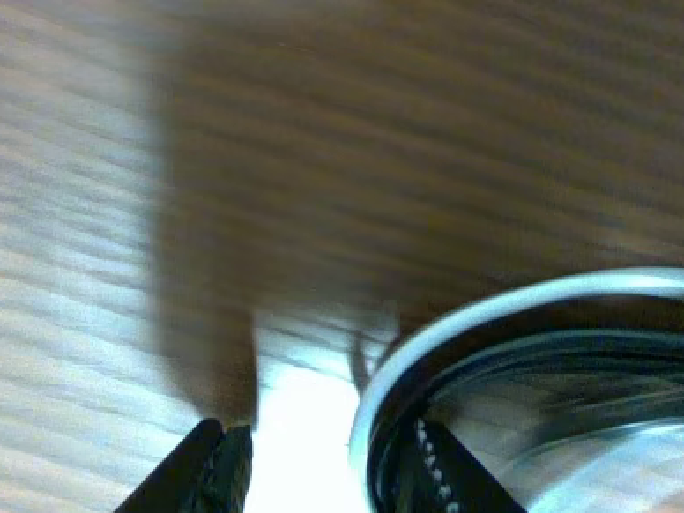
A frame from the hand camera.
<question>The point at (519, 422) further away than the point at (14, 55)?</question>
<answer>Yes</answer>
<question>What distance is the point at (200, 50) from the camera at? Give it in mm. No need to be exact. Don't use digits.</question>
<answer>Seventy-seven millimetres</answer>
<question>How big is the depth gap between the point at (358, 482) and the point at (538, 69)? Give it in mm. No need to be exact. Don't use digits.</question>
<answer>Twenty-four millimetres</answer>
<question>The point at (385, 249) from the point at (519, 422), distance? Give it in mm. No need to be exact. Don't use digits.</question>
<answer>Thirty-nine millimetres</answer>
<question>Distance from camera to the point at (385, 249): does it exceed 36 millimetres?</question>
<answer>Yes</answer>
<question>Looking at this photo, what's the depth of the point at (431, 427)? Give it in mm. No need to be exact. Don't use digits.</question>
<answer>Eighty-nine millimetres</answer>
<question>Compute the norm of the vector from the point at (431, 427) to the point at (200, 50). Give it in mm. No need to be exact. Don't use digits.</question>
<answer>Sixty-five millimetres</answer>
